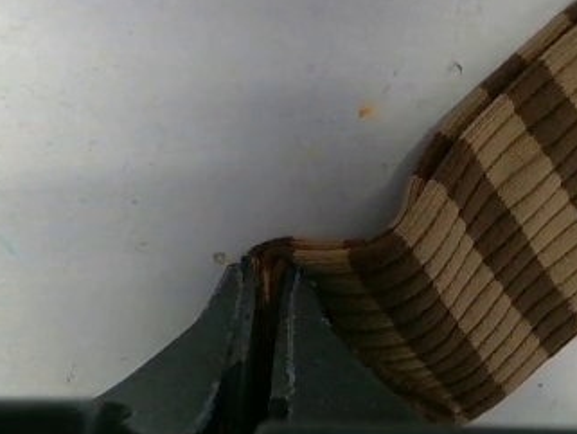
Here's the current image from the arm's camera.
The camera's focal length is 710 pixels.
> What distance is the spot at (150, 319) from the camera at? Use centimeters.
14.9 centimeters.
> Seen from the camera, which is farther off, the spot at (457, 303) or the spot at (108, 242)?
The spot at (457, 303).
> If I drew a straight line from the spot at (108, 242) to the spot at (238, 157), how long would it be? Use centimeters.
3.0 centimeters.
> Checking: how far is the spot at (238, 157) from my camera right now? Use centimeters.
14.0 centimeters.
> Which sits further from the lens, the spot at (511, 379) or the spot at (105, 238)?
The spot at (511, 379).
> does the camera sit more than 30 centimeters from the spot at (430, 379)
Return a boolean.
False
